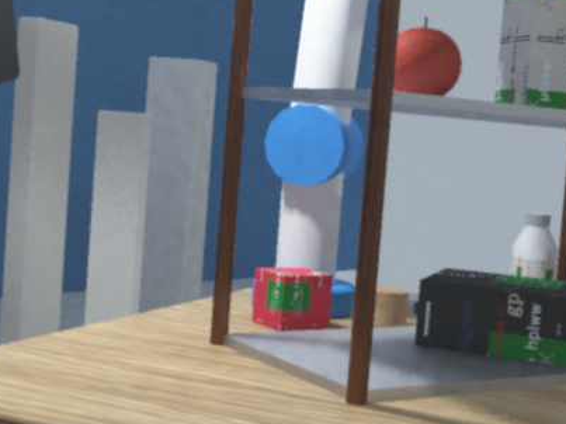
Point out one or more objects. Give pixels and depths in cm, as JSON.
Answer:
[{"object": "box", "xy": [510, 316], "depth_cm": 104.1}, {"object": "cylinder", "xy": [391, 306], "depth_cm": 121.4}]

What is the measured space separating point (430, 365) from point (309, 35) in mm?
437

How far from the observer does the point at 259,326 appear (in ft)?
3.844

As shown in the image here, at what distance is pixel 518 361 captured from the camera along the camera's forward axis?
103.2cm

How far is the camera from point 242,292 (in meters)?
1.399

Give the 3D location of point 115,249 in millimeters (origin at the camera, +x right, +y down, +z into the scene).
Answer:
(-389, 87, 2600)

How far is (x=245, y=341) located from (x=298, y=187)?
0.893 ft

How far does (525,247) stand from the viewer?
4.301 ft

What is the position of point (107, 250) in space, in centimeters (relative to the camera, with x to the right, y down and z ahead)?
(-41.0, 9.0, 261.0)

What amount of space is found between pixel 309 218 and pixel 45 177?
4.678ft

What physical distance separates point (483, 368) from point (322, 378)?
16.7 centimetres

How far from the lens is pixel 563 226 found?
1.288m

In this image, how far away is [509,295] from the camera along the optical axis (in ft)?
3.415

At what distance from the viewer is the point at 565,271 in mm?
1289

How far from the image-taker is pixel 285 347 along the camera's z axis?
1.018 metres
